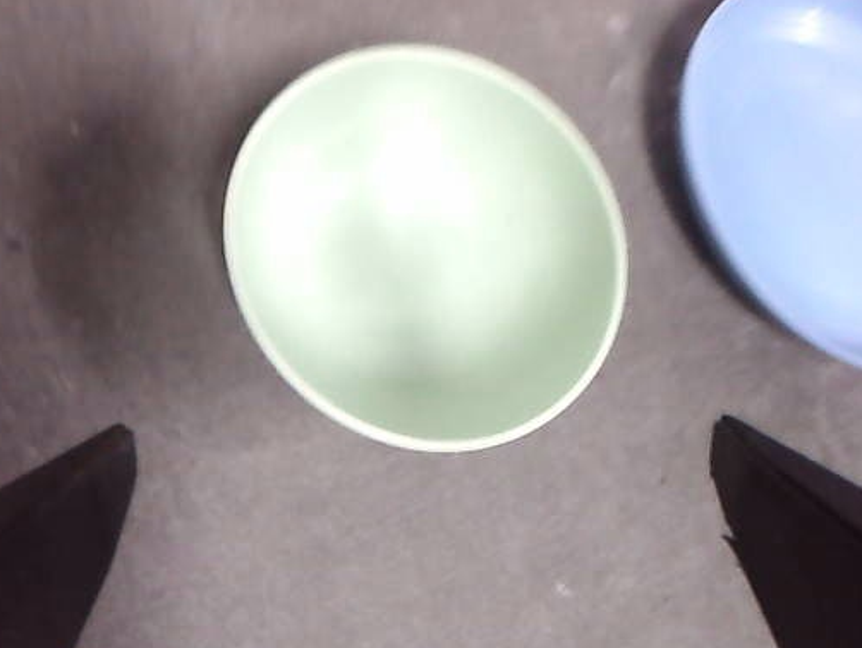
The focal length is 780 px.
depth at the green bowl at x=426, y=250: 309 millimeters
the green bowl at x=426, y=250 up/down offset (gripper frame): down 35 millimeters
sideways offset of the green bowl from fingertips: 1 millimeter left
